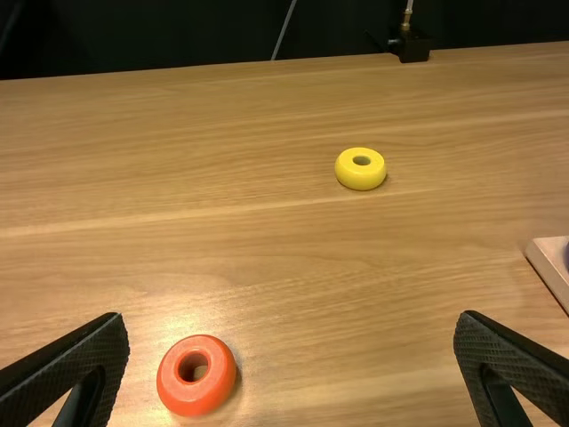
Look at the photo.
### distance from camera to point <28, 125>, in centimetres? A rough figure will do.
43 centimetres

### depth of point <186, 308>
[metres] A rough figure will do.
0.24 metres

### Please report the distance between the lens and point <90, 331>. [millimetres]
72 millimetres

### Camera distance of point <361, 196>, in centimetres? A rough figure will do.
32 centimetres

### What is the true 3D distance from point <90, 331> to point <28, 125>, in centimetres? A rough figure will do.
48 centimetres

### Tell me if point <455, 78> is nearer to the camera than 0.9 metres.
Yes

